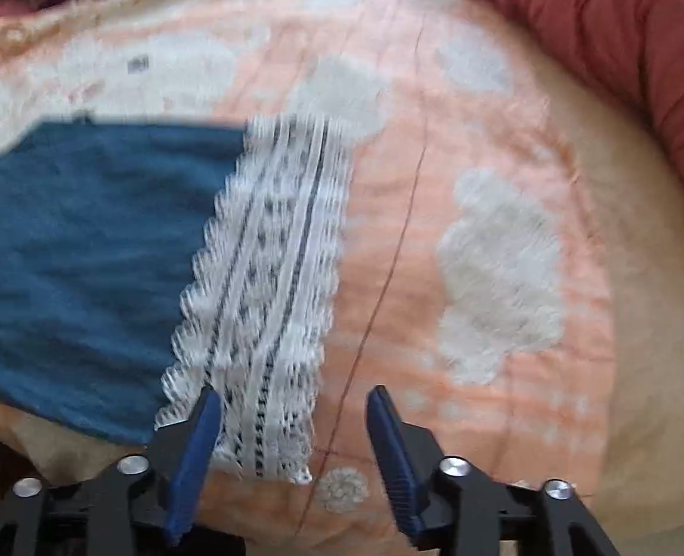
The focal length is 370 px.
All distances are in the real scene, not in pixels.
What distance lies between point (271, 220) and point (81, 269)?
11.0cm

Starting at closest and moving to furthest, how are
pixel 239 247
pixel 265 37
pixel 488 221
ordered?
pixel 239 247 < pixel 488 221 < pixel 265 37

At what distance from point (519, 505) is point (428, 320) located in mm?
108

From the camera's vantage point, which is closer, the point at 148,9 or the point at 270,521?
the point at 270,521

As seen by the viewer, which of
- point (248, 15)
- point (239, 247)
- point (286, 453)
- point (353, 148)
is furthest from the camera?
point (248, 15)

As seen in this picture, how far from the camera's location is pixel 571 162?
260 millimetres

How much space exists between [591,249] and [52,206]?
371 mm

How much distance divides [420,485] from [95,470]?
16.3 centimetres

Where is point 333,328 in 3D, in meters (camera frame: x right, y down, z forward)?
(-0.004, 0.022, 0.163)

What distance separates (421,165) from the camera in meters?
0.237

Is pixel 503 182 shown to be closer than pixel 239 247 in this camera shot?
No

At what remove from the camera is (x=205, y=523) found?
5.57 inches

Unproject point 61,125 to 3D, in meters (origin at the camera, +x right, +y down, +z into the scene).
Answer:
(-0.239, -0.144, 0.233)

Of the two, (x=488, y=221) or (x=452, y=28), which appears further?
(x=452, y=28)

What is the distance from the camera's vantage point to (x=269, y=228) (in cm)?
17.9

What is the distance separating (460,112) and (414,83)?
0.057m

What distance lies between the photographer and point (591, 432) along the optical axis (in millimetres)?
152

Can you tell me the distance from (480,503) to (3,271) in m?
0.270

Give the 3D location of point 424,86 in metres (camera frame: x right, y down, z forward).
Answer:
(0.083, -0.181, 0.310)

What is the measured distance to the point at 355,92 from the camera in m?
0.293

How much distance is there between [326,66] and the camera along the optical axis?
32.1cm

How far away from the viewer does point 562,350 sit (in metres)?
0.173

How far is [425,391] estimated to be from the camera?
0.509ft
